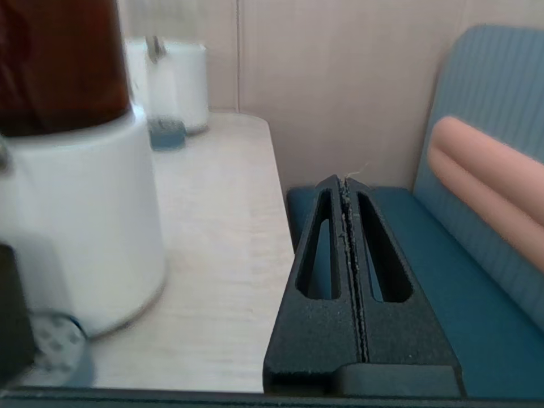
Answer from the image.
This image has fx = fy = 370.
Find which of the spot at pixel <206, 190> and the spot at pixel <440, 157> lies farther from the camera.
The spot at pixel <440, 157>.
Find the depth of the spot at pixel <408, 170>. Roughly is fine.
56 in.
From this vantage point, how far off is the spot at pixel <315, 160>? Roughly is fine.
55 in.
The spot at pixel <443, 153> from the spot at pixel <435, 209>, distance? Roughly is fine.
8 in.
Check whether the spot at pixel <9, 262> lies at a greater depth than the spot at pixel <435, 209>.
No.
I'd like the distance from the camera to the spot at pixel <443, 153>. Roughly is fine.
46 in.
